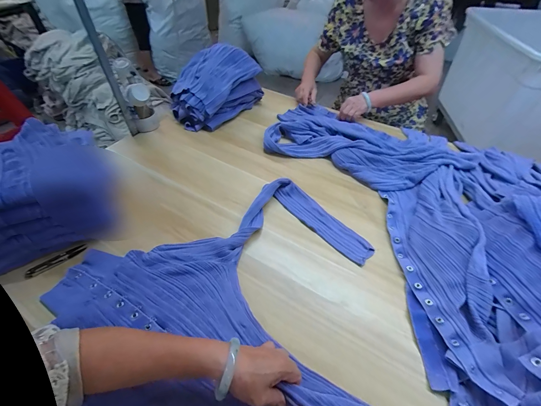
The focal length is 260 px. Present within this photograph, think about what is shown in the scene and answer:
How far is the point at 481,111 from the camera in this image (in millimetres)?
1500

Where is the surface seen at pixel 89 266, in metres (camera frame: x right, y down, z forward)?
(-0.356, 0.124, 0.510)

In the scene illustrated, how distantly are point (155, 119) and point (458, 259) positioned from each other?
33.51 inches

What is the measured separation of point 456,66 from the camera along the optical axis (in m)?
1.811

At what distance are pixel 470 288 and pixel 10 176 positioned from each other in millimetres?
828

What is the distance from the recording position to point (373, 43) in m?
0.886

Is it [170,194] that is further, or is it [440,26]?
[440,26]

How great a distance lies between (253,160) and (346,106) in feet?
1.218

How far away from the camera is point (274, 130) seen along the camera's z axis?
0.819 meters

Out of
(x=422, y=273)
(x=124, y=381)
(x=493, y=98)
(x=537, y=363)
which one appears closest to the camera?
(x=124, y=381)

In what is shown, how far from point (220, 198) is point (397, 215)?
430 mm

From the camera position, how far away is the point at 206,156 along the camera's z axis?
0.768 meters

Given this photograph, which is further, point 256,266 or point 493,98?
point 493,98

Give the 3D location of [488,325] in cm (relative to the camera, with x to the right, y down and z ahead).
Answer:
(37.1, 20.9, 44.2)

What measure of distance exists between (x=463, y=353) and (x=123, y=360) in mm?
482

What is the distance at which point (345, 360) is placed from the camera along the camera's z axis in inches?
16.73

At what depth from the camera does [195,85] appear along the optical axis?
821 mm

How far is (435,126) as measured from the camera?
2.065 m

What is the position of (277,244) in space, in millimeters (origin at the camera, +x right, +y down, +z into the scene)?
(15, 90, 571)

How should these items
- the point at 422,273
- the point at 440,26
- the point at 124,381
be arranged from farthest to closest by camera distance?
the point at 440,26, the point at 422,273, the point at 124,381

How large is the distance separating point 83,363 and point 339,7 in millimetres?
1130

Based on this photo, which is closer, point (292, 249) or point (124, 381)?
point (124, 381)

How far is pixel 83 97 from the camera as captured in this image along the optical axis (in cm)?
164.4
